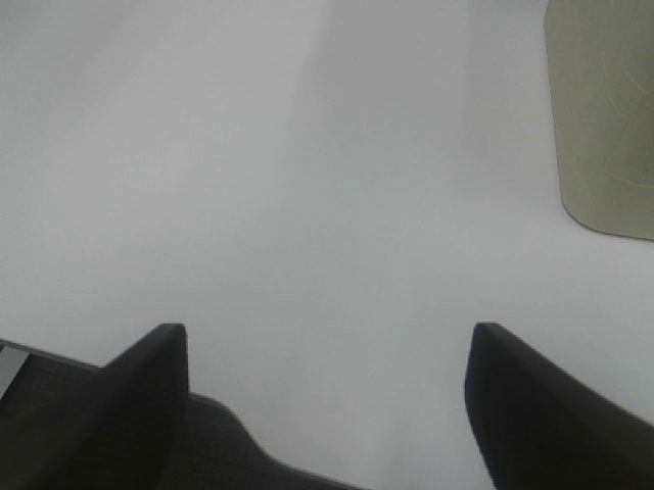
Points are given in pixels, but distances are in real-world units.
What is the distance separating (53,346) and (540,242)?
0.352 m

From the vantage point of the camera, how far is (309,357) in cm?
33.7

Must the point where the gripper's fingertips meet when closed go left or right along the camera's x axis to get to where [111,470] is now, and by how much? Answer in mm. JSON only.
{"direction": "left", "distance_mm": 34}

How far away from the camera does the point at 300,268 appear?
1.235ft

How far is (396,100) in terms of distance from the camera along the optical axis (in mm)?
479

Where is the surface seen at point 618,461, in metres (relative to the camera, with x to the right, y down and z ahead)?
(0.038, 0.030, 0.067)

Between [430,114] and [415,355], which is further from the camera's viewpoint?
[430,114]

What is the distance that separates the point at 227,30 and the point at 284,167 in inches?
8.02

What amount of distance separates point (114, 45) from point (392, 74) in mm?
286

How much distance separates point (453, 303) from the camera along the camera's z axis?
36.0 cm

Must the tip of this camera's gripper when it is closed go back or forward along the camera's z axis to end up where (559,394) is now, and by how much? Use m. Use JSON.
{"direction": "back", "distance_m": 0.034}

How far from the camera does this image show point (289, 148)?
44.6 cm

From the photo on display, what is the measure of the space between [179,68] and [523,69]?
33.7cm

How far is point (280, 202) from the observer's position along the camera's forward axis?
412 millimetres

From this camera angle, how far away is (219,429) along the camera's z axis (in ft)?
1.028

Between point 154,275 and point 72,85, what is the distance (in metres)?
0.240

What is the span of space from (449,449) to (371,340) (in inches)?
3.15

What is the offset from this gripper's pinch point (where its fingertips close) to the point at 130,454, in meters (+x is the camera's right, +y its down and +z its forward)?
(-0.034, 0.008, -0.032)

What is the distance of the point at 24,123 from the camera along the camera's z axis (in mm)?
465

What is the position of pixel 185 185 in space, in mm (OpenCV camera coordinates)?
(-117, -35, 423)

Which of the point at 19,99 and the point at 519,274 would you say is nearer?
the point at 519,274

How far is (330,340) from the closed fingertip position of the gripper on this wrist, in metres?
0.228

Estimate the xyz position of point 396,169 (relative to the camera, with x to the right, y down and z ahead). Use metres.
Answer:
(0.059, -0.048, 0.431)

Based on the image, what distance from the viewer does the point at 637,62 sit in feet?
1.020
